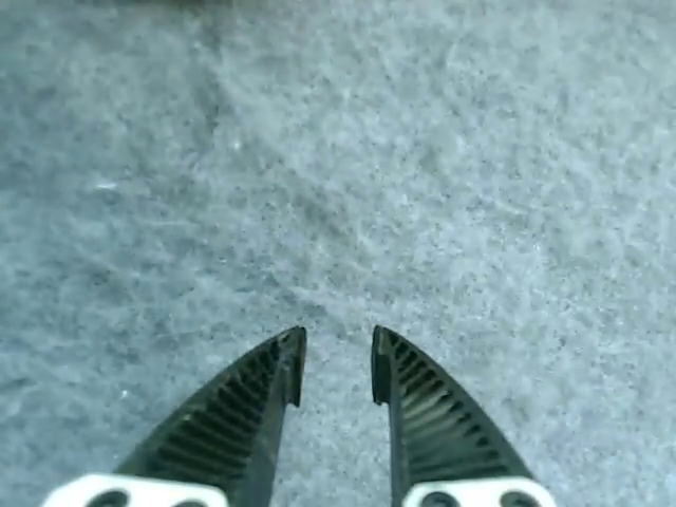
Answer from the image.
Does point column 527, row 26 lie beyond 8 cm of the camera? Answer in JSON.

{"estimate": true}

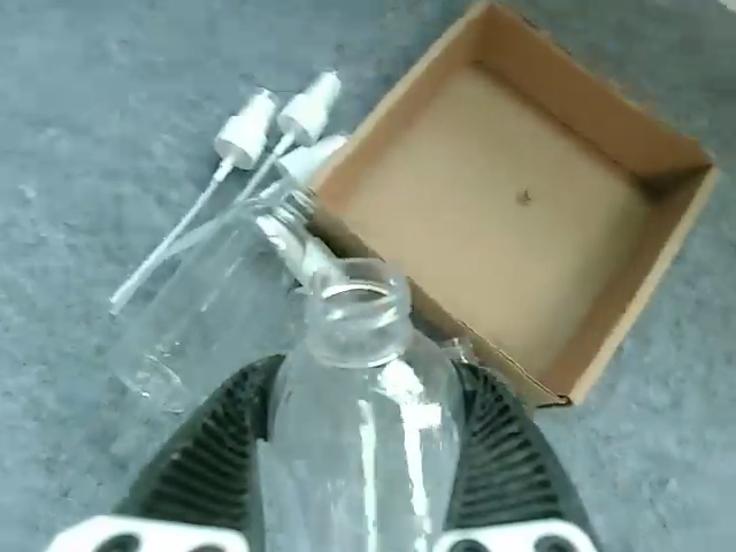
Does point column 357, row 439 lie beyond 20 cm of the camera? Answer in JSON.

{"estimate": false}

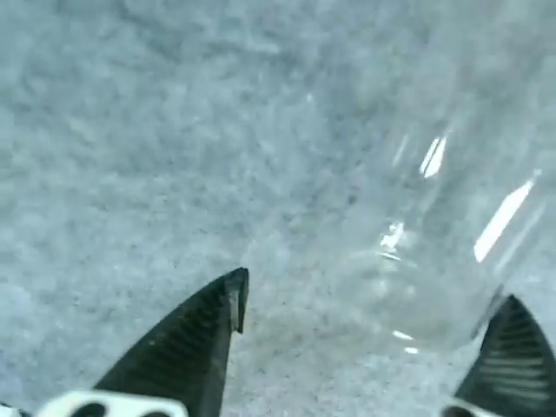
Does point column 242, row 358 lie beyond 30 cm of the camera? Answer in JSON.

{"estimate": false}

